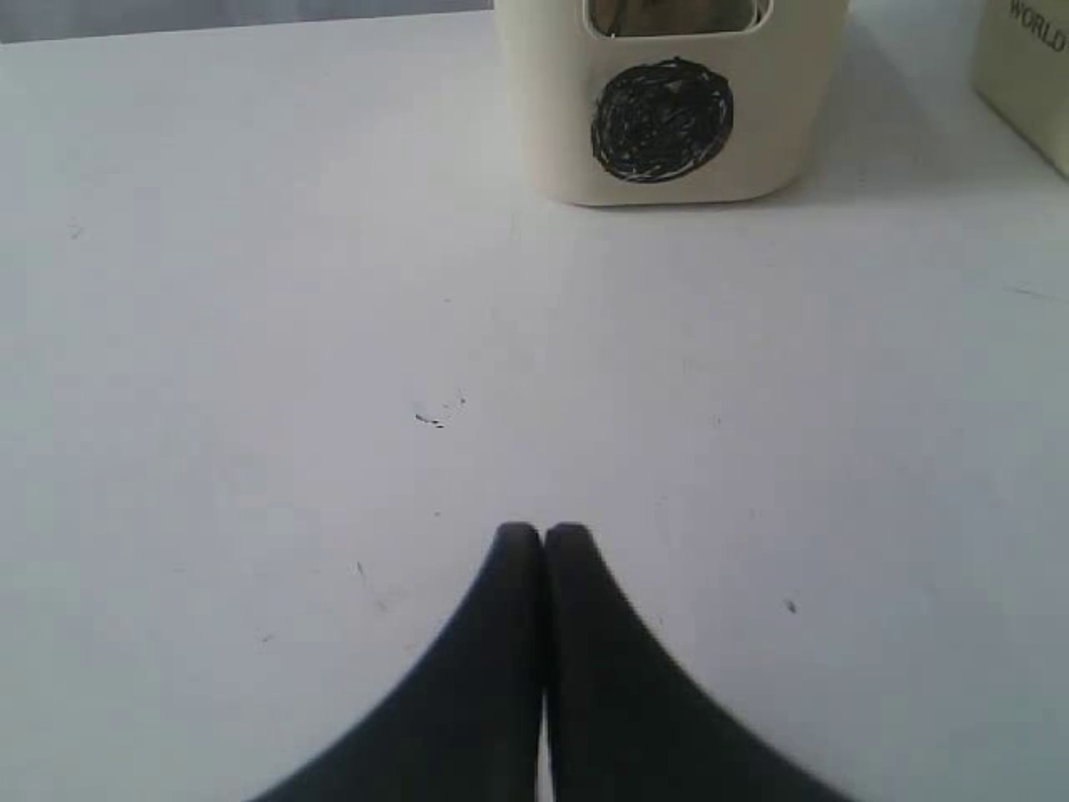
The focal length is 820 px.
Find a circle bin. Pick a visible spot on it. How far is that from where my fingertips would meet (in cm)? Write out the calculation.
Where the fingertips would meet: at (543, 583), depth ≈ 12.0 cm
Circle bin: at (668, 119), depth ≈ 36.2 cm
Forward = object depth - fingertip depth = 36.2 - 12.0 = 24.2 cm
Right of the fingertips ≈ 5.9 cm
Down from the fingertips ≈ -13.9 cm
Total distance = sqrt(forward^2 + right^2 + down^2) = sqrt(24.2^2 + 5.9^2 + (-13.9)^2) = 28.5 cm
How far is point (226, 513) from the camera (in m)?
0.275
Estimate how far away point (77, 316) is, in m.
0.363
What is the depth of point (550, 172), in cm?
39.7
